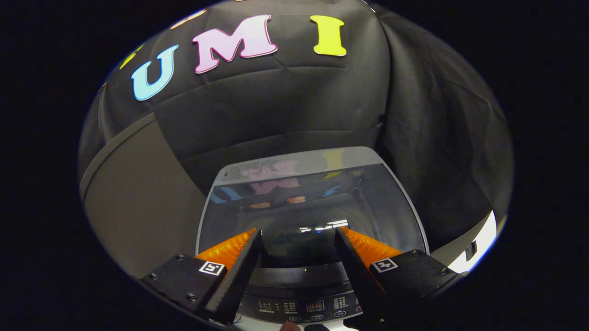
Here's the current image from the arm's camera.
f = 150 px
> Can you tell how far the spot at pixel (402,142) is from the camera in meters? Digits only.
0.598
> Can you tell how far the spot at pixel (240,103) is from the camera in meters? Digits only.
0.524
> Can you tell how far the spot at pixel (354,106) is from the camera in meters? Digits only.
0.612
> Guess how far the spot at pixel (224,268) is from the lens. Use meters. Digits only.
0.071
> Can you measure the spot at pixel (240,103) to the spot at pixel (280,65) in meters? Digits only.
0.243
